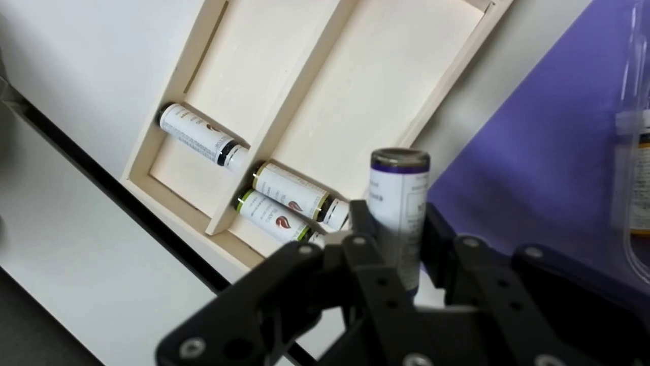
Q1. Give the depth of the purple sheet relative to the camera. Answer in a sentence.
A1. That's 10.2 inches.

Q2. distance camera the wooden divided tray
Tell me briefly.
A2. 11.3 inches from the camera.

